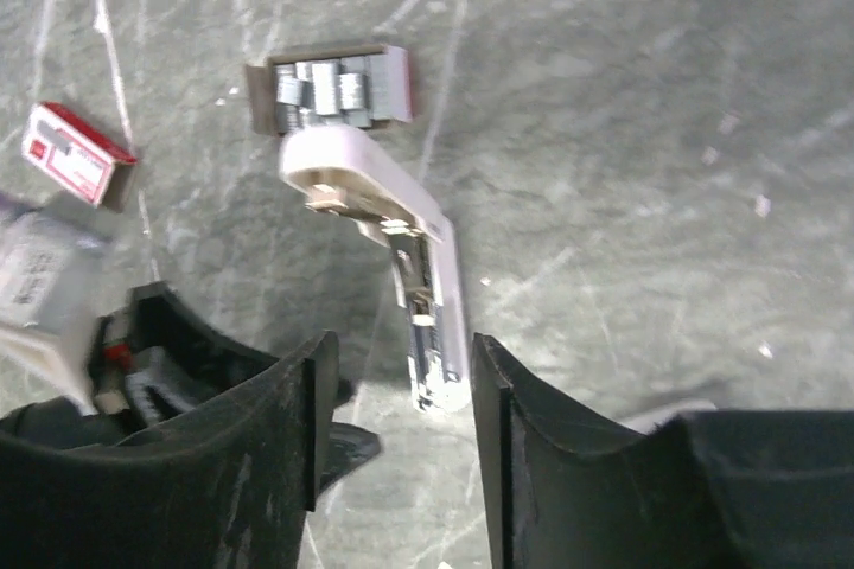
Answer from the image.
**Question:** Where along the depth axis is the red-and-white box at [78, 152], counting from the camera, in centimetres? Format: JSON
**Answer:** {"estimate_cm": 30.5}

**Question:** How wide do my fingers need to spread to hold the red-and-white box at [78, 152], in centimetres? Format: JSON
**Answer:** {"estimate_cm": 4.2}

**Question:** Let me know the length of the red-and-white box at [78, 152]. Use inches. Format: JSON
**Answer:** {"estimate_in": 2.8}

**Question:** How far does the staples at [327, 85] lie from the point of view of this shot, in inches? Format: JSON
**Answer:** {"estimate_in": 10.5}

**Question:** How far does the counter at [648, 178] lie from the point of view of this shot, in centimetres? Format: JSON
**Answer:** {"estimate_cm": 23.7}

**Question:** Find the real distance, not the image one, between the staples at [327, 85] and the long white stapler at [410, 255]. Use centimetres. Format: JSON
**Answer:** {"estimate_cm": 10.3}

